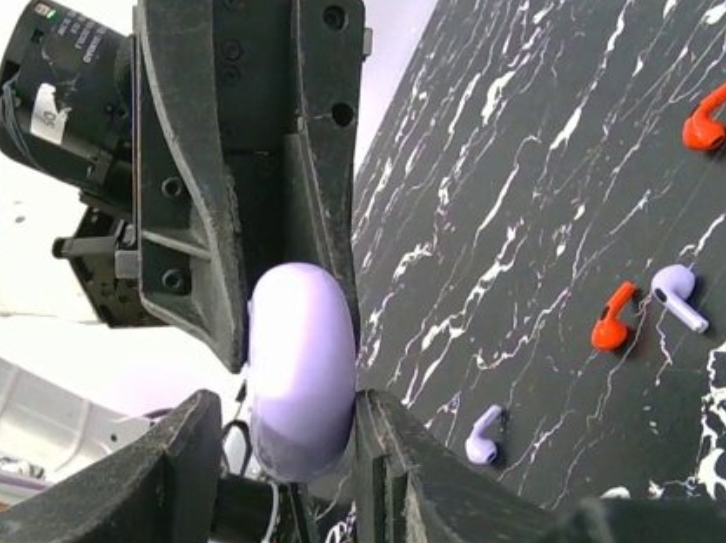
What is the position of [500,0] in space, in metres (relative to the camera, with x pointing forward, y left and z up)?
(0.596, -0.114, 0.225)

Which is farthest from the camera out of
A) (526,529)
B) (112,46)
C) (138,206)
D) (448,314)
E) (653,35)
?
(448,314)

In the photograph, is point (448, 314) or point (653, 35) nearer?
point (653, 35)

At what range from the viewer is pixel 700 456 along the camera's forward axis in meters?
0.251

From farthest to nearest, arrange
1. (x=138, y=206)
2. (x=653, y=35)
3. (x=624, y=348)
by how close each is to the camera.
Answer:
1. (x=653, y=35)
2. (x=624, y=348)
3. (x=138, y=206)

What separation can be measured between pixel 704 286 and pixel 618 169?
0.099 metres

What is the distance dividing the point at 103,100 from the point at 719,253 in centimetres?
25.5

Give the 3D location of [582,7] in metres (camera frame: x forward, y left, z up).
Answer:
(0.462, -0.141, 0.169)

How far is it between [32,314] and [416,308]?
0.269 metres

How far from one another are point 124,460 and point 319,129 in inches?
5.19

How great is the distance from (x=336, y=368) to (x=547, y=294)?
0.260 m

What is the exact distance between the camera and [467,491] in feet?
0.281

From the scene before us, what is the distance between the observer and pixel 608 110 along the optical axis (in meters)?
0.390

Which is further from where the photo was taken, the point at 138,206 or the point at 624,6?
the point at 624,6

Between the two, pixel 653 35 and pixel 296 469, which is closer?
pixel 296 469

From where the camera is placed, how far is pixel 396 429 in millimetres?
111

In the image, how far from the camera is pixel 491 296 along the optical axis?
42.6cm

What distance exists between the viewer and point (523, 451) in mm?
341

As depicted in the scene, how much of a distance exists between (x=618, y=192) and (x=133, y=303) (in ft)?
0.825

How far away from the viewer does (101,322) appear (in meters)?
0.354

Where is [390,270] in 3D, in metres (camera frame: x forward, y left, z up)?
(0.593, -0.023, 0.000)

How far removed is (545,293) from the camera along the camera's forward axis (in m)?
0.376

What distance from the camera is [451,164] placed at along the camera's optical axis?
56.0cm
